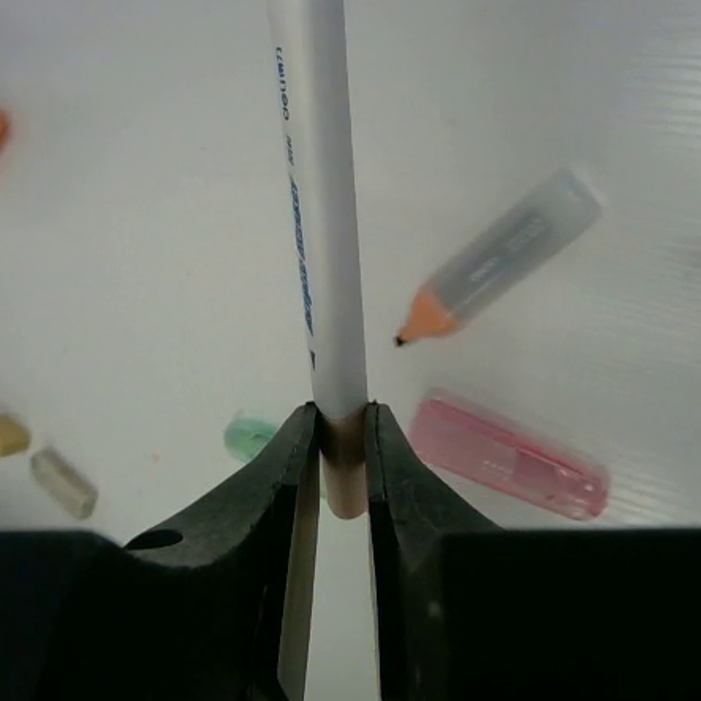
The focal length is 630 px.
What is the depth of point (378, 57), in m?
0.271
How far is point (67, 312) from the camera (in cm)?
39.7
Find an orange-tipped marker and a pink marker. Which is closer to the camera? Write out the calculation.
Orange-tipped marker: pixel (562, 208), depth ≈ 24.0 cm
Pink marker: pixel (456, 437), depth ≈ 27.2 cm
Comparison: 24.0 < 27.2
Answer: orange-tipped marker
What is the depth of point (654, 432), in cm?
23.7
